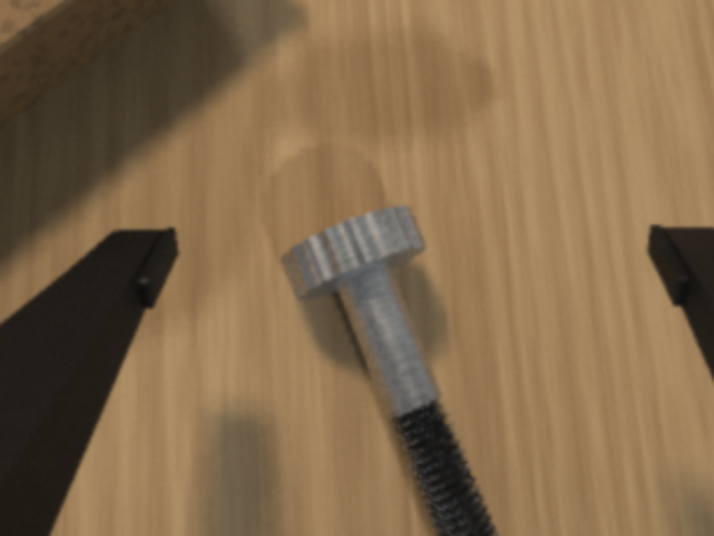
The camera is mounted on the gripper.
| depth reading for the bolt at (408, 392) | 15.4 cm |
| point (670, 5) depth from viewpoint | 20.2 cm |
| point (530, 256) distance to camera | 18.2 cm |
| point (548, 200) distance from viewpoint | 18.5 cm |
